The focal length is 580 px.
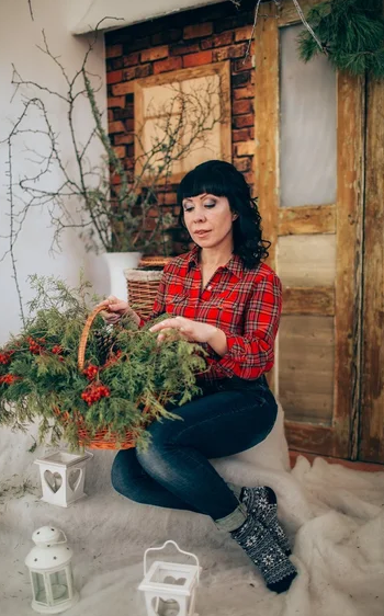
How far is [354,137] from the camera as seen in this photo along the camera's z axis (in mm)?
2754

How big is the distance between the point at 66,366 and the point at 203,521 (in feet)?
2.71

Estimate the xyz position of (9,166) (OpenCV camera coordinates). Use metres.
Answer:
(-0.91, -0.70, 2.90)

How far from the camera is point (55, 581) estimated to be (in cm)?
167

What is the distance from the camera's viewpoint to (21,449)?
2.33 m

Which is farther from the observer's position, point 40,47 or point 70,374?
point 40,47

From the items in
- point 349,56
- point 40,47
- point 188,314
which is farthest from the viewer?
point 40,47

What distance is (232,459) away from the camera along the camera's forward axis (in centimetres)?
205

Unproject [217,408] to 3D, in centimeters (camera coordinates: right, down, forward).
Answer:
(8, 31, 177)

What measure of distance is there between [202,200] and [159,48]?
174cm

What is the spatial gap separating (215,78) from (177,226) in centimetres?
82

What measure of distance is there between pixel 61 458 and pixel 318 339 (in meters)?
1.41

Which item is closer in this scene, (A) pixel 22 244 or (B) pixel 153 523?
(B) pixel 153 523

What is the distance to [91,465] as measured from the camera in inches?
86.6

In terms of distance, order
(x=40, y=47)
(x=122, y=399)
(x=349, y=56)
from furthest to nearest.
(x=40, y=47) → (x=349, y=56) → (x=122, y=399)

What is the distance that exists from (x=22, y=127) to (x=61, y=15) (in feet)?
2.35

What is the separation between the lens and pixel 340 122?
9.13 feet

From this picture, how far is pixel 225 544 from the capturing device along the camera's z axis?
200 centimetres

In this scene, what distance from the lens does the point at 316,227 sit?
288 cm

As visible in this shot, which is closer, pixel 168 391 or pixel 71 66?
pixel 168 391

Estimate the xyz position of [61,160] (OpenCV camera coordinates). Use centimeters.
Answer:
(-71, -81, 320)

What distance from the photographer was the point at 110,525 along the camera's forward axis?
2.02 metres

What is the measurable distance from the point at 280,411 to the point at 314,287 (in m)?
0.78
